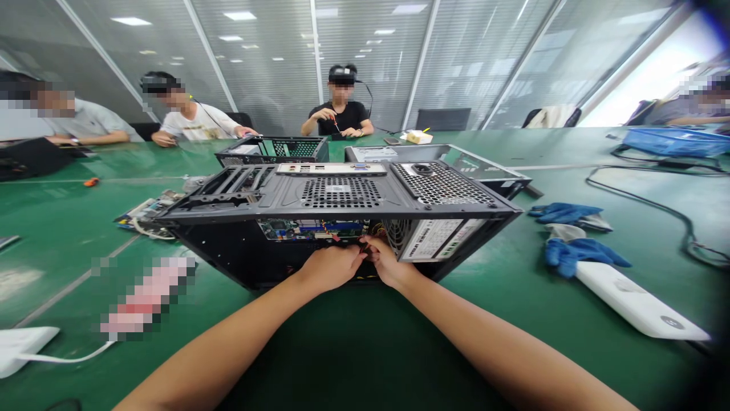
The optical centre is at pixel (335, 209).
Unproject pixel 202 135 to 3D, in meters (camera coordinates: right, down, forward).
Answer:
(-1.143, -0.842, 1.544)

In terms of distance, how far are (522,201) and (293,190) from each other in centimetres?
82.1

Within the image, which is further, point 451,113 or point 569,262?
point 451,113

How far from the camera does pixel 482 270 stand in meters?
0.38

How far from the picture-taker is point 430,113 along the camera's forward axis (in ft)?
5.17

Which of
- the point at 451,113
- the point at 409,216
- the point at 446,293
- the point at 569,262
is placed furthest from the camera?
the point at 451,113

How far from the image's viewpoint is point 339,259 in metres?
0.29

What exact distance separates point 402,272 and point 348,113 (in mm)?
1516

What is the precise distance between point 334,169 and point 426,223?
0.16m

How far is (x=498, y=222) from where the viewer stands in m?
0.18

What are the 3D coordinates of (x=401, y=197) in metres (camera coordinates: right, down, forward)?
(0.073, -0.017, 0.195)

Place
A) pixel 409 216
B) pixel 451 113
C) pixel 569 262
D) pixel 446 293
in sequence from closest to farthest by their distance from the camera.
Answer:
pixel 409 216 < pixel 446 293 < pixel 569 262 < pixel 451 113

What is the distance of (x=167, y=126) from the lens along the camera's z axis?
1.49 metres

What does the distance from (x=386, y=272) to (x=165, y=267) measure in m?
0.42

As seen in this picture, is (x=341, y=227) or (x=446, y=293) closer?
(x=446, y=293)

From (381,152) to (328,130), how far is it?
104.7 centimetres

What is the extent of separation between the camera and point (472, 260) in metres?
0.41

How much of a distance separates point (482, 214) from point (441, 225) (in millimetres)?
38

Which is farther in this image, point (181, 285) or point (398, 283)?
point (181, 285)

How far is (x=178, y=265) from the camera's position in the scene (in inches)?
14.29

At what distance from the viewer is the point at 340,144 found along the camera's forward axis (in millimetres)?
1214

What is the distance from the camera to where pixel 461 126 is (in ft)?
5.55

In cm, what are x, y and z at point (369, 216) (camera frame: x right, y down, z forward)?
(3.4, 0.9, 17.4)
